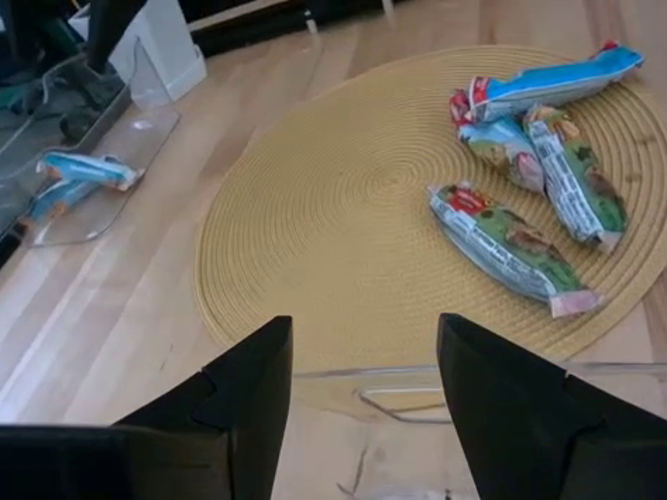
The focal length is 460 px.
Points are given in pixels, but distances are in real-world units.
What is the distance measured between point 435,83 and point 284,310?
0.906 feet

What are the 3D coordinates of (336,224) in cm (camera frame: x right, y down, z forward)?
(0.1, -2.0, 36.7)

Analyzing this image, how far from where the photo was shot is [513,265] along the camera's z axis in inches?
10.29

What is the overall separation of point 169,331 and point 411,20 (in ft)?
1.55

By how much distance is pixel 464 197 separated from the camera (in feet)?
1.01

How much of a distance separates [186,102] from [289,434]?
1.791ft

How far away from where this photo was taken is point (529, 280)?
253 mm

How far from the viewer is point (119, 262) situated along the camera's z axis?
0.45 m

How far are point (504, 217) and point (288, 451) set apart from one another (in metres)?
0.19

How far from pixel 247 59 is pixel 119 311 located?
1.497 feet

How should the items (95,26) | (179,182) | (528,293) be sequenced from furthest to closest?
(179,182), (95,26), (528,293)

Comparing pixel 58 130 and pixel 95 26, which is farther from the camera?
pixel 58 130

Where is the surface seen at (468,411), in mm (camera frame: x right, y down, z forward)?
(26, 31, 89)

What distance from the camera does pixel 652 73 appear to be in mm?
366

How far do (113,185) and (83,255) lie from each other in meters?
0.11

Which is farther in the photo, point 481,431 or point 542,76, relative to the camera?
point 542,76

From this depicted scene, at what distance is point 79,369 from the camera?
35.9 cm

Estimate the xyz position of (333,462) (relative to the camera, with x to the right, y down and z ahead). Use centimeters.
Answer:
(0.0, 11.5, 24.5)

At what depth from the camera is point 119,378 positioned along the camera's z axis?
1.109ft

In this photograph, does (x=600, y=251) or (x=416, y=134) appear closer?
(x=600, y=251)

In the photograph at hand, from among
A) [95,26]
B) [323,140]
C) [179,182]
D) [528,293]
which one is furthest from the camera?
[179,182]

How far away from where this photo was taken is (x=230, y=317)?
1.114 feet

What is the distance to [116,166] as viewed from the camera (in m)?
0.55
